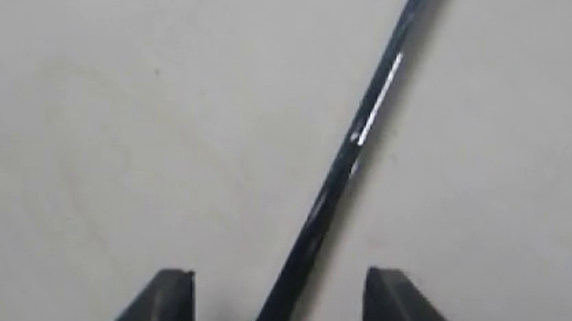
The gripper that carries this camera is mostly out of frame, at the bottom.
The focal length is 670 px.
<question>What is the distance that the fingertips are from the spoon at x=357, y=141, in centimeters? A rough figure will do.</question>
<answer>4 cm.</answer>
